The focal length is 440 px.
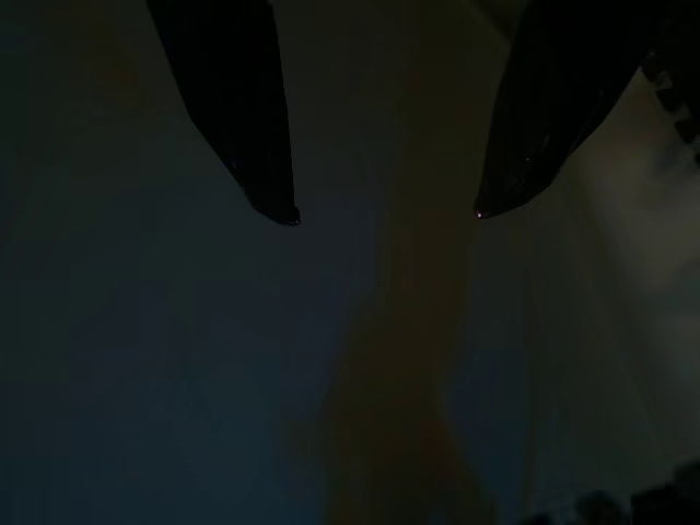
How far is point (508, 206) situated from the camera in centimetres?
10.2

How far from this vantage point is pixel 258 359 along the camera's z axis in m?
0.22

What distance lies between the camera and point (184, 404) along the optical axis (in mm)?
190

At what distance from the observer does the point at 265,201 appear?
9.8cm

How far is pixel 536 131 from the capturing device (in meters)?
0.08
